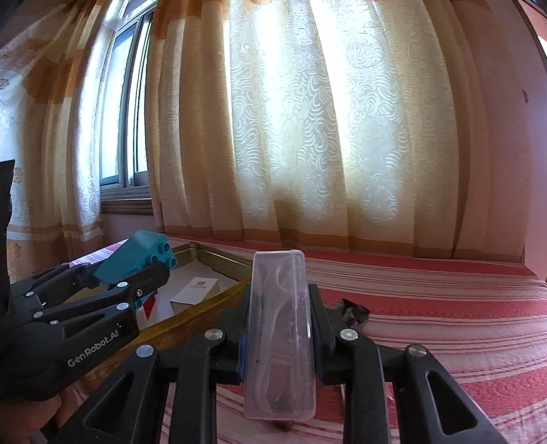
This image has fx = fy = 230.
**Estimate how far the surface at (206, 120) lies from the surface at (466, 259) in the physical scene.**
approximately 71.4 cm

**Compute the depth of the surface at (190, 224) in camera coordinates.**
approximately 62.3 cm

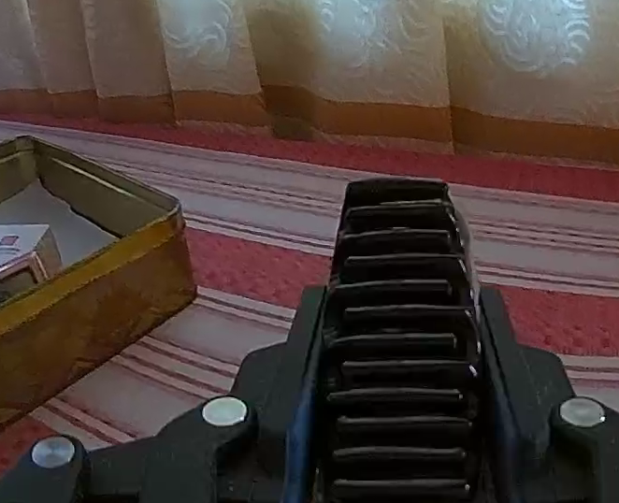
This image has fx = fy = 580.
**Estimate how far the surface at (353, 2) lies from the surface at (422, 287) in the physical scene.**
approximately 36.0 cm

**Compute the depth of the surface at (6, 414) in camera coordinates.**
approximately 21.8 cm

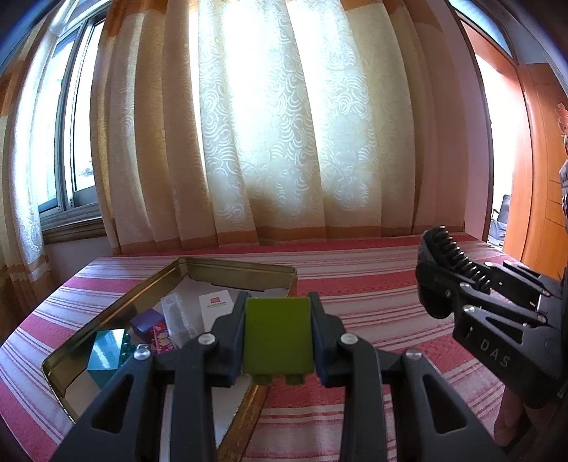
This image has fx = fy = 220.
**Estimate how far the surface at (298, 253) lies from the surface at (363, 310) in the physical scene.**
approximately 21.6 cm

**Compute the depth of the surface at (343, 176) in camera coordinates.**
approximately 46.2 cm

